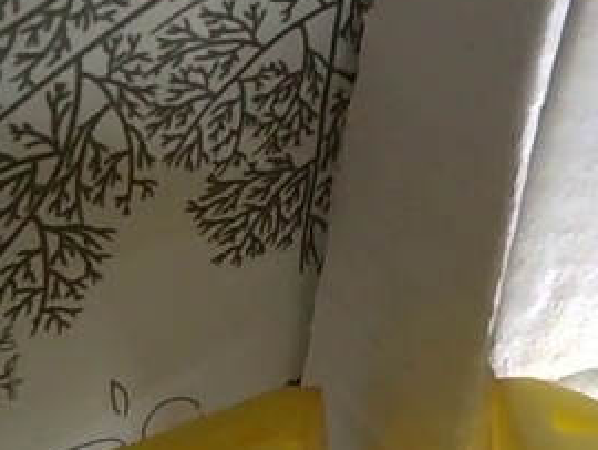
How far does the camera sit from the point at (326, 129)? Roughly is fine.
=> 101 millimeters.
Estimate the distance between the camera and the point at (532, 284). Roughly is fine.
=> 93 millimeters.
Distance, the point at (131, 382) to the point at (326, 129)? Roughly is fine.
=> 36 millimeters.
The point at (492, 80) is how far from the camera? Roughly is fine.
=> 84 millimeters.
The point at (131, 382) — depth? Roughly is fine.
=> 103 millimeters.
